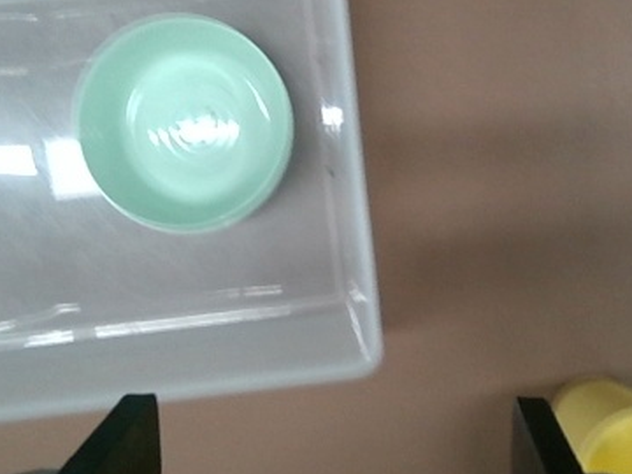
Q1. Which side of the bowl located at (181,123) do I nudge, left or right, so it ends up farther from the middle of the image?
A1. right

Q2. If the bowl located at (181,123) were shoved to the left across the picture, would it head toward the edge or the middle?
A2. the edge

